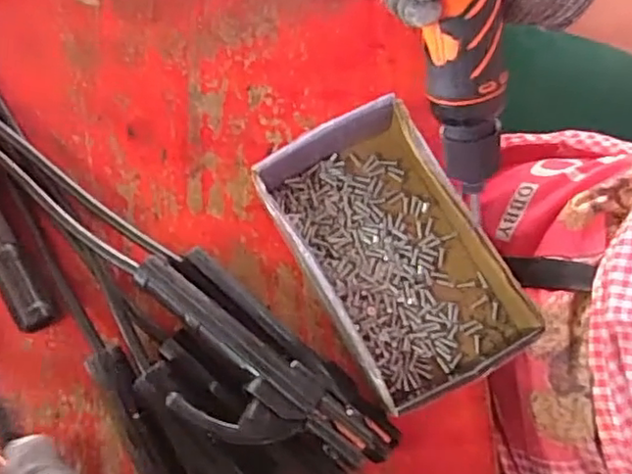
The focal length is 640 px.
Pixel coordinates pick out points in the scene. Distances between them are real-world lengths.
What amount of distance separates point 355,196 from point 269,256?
0.264 feet

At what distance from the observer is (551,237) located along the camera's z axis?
1.667 feet

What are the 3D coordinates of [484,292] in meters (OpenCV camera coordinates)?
(0.126, 0.041, 0.482)

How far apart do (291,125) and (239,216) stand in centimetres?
8.6

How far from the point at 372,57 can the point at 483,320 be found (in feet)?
0.748

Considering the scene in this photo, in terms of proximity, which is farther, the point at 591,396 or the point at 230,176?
the point at 230,176

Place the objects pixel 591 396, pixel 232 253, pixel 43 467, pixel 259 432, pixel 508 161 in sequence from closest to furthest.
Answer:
1. pixel 43 467
2. pixel 259 432
3. pixel 591 396
4. pixel 232 253
5. pixel 508 161

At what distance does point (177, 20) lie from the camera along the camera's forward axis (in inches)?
21.18

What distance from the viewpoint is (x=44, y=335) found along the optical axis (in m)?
0.474

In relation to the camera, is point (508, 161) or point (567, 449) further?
point (508, 161)

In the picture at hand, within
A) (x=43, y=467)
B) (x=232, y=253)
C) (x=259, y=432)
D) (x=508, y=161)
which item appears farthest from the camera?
(x=508, y=161)

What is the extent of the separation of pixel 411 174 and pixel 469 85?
18.2 cm

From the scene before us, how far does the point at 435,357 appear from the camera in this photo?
466mm

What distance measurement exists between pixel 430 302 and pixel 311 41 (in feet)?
0.776

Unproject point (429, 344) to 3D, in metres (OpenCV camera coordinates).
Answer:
(0.083, 0.078, 0.468)

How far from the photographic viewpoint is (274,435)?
39.9 cm

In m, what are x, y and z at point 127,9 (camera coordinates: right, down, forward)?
(-0.162, -0.196, 0.540)

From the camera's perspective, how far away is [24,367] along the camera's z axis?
0.469m

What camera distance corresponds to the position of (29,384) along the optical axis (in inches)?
18.33

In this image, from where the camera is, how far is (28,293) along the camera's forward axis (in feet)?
1.493

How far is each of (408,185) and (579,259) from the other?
13.8 centimetres

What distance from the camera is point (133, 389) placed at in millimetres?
427

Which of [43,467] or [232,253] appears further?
[232,253]
